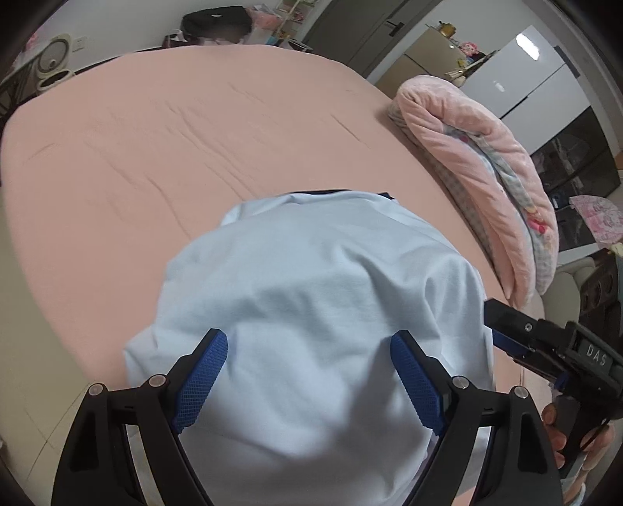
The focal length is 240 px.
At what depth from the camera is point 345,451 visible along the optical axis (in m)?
0.102

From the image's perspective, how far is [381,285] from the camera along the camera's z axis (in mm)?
120

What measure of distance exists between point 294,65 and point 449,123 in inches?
20.46

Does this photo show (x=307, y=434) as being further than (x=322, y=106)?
No

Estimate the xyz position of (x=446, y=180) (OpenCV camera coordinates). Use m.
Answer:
(0.489, -0.305, 0.706)

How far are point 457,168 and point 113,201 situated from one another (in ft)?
2.682

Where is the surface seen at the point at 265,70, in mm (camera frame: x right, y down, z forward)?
(-105, -494, 448)

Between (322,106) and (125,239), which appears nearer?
(125,239)

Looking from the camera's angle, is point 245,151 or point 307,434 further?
point 245,151

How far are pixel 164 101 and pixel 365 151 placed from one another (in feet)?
1.359

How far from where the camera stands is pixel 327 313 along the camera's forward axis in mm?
120

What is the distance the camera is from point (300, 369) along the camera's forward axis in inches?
4.54

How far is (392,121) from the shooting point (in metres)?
0.747

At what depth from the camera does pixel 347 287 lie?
0.121m

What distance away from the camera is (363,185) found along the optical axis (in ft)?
1.337

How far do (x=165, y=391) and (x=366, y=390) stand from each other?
0.097m

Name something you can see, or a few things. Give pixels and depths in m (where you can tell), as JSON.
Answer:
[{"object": "light blue shirt", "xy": [312, 273]}, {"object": "rolled pink quilt", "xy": [487, 156], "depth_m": 0.559}, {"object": "pink bed", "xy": [156, 136], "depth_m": 0.226}]

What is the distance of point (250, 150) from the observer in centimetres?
29.7
